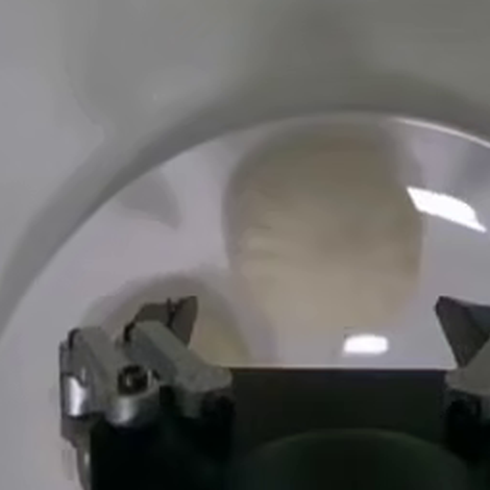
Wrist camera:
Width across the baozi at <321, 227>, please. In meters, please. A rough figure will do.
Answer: 0.08 m
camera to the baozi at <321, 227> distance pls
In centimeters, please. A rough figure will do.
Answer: 27 cm
